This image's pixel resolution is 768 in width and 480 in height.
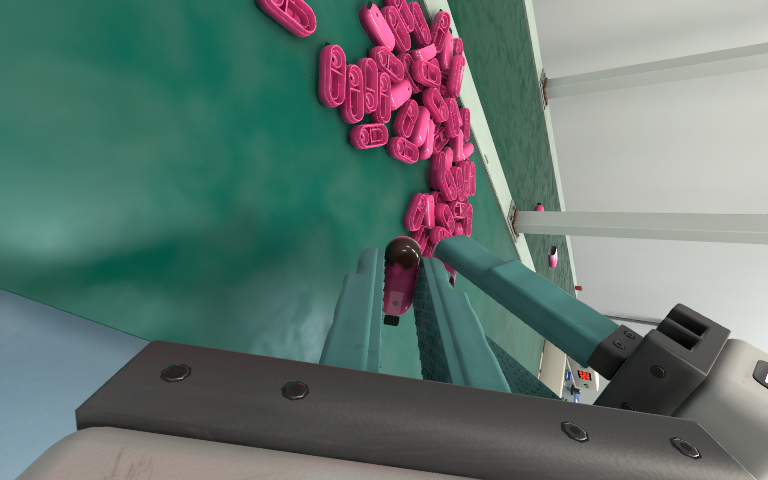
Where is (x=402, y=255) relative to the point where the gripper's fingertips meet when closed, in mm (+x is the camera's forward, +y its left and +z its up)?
(-13, -1, 10)

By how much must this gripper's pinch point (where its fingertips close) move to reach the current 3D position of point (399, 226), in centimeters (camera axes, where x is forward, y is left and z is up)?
(17.0, -0.7, 3.0)

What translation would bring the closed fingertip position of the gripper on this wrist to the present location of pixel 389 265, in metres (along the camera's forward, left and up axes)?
(-0.010, 0.005, 0.005)

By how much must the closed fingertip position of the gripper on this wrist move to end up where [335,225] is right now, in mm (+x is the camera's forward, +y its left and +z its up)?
(93, 44, 28)

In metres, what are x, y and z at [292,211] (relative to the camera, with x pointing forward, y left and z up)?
(0.242, 0.060, 0.019)

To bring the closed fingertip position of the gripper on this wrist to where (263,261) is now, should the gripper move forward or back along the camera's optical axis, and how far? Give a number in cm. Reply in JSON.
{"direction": "forward", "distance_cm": 4.1}

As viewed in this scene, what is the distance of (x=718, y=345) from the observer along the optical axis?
0.139m

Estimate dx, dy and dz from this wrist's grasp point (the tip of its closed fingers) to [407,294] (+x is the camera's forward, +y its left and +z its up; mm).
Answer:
(-6, -4, -9)

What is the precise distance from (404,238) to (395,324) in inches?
1.75

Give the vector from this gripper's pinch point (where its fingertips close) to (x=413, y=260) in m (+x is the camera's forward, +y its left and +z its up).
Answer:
(-0.012, -0.006, 0.008)

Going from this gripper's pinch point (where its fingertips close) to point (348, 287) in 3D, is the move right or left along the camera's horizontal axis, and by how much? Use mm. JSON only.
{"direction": "left", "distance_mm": 20}

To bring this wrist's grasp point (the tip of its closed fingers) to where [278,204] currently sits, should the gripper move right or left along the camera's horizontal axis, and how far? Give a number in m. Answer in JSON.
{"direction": "left", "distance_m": 0.073}

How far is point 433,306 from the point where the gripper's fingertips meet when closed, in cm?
5.5

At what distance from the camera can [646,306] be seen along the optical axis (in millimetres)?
1859

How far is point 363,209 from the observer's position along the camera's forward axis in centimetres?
30.6

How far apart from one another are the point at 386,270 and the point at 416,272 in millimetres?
14

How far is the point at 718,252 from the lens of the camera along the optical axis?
134.0cm

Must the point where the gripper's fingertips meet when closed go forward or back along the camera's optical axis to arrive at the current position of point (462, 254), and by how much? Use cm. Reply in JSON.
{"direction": "forward", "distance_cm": 2.4}

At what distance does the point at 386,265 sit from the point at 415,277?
15 mm

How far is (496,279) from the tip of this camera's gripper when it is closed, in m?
0.051
